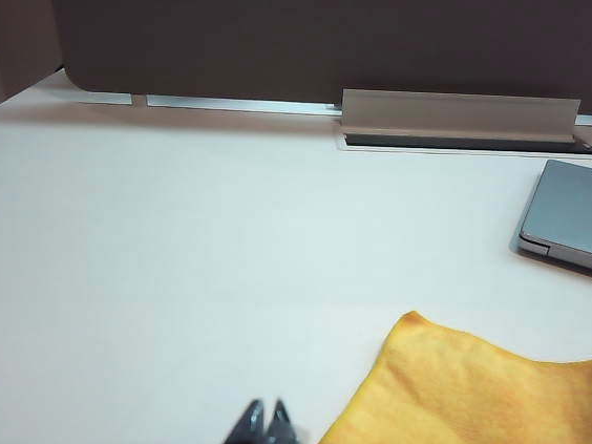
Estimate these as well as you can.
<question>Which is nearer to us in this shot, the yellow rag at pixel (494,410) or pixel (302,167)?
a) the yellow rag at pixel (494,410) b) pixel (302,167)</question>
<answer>a</answer>
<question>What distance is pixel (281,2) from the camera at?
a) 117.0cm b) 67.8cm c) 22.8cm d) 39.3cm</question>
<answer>b</answer>
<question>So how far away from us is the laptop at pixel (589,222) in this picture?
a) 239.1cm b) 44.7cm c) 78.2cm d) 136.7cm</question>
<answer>b</answer>
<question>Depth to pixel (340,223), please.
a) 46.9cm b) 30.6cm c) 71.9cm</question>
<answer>a</answer>
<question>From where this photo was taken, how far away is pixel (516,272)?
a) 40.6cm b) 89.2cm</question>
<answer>a</answer>
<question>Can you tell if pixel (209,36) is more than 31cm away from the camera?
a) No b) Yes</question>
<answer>b</answer>
